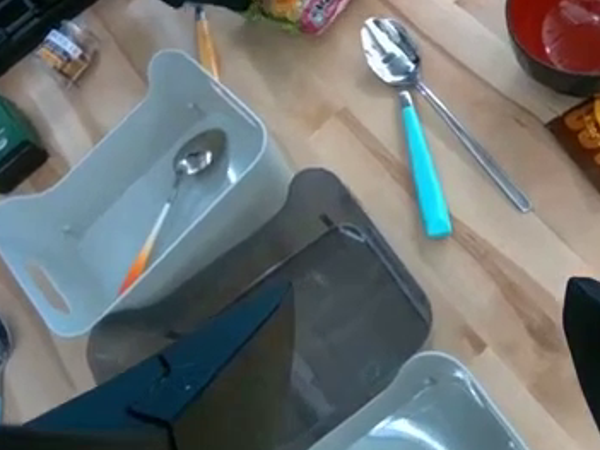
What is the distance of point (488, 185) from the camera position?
399 millimetres

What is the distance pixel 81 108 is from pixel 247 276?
0.259m

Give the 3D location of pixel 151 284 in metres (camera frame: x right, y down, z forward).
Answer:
(-0.096, 0.039, 0.389)

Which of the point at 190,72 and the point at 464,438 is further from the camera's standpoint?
the point at 190,72

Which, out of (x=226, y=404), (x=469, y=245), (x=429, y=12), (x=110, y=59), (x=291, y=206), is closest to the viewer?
(x=226, y=404)

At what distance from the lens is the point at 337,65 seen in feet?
1.579

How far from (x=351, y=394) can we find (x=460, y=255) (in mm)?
124

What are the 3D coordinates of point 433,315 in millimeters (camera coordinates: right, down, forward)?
(94, 64, 383)

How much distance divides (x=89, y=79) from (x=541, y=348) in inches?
18.94

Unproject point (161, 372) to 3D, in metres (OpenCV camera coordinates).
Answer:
(-0.017, 0.018, 0.073)

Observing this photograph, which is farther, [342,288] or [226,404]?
[342,288]

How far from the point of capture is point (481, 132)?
415mm

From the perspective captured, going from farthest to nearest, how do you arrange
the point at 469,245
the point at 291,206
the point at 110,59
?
1. the point at 110,59
2. the point at 291,206
3. the point at 469,245

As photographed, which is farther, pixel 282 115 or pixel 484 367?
pixel 282 115

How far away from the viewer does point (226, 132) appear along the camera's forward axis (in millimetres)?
481

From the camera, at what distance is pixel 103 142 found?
0.464 metres

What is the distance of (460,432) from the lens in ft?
1.139

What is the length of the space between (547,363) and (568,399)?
0.082ft

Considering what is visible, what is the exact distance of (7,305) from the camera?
0.515m

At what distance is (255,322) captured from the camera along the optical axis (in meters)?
0.088

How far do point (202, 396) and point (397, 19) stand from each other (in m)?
0.464

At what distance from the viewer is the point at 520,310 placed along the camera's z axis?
36.3cm

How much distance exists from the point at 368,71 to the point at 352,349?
0.233m
